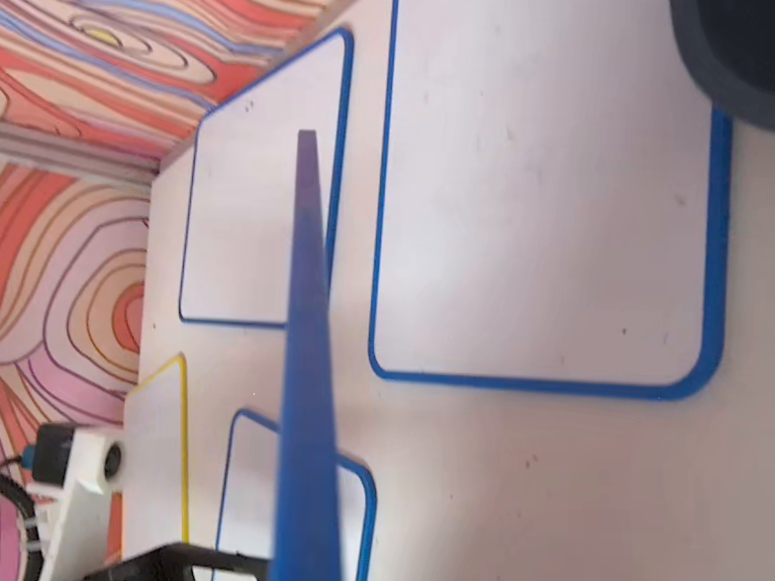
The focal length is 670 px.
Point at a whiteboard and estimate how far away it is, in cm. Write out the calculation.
Location: (238, 245)
Opposite edges: (251, 325), (276, 69)
Size in the image = sqrt((276 - 251)**2 + (325 - 69)**2) = 257 px
True size ~ 21.5 cm
Depth = focal length * true size / size in the image = 670 * 21.5 / 257 = 56.1 cm
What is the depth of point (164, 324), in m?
0.79
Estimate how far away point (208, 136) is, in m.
0.70
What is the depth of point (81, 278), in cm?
87.0
